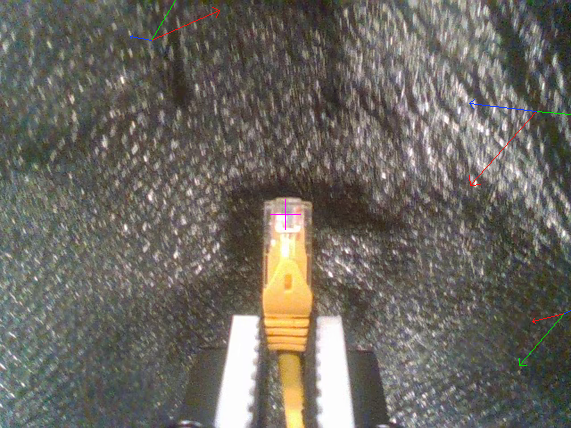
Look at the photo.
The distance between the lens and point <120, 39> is 37.3 cm.
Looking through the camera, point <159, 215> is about 35.6 cm away.
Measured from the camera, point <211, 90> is 36.8 cm away.
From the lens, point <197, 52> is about 37.2 cm away.
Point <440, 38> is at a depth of 37.2 cm.
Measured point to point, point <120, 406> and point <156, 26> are 25.1 cm apart.
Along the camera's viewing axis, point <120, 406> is 33.8 cm out.
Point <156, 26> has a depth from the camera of 37.4 cm.
